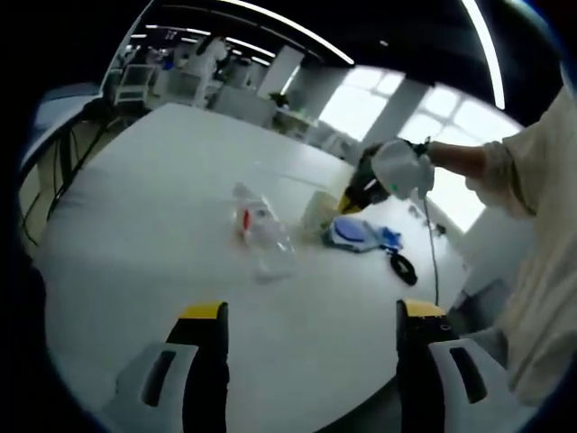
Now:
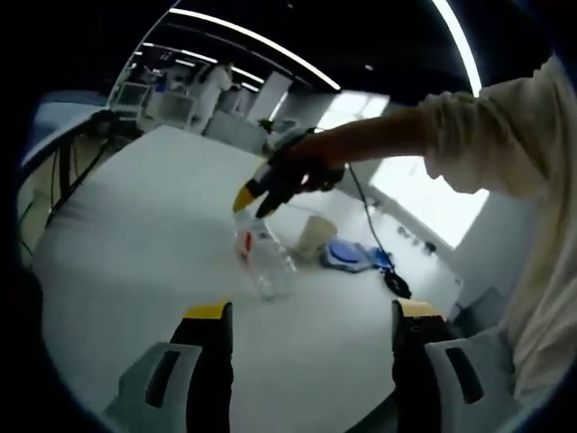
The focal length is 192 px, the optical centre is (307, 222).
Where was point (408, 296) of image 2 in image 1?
[414, 281]
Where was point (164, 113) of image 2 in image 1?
[172, 90]
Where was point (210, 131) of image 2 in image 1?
[217, 106]
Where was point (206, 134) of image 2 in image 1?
[213, 110]
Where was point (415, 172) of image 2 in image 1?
hidden
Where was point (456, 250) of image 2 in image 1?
[466, 235]
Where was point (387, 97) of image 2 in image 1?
[402, 74]
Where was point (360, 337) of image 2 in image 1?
[359, 323]
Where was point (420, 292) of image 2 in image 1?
[426, 276]
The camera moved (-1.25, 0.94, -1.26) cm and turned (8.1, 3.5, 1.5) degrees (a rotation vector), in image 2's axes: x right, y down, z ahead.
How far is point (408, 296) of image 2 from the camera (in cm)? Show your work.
In image 1: (414, 281)
Lens distortion: too large to triangulate
Depth by eye ≈ 47.2 cm
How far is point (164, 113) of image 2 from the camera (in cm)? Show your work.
In image 1: (172, 90)
Lens distortion: too large to triangulate
Depth by eye ≈ 155.9 cm
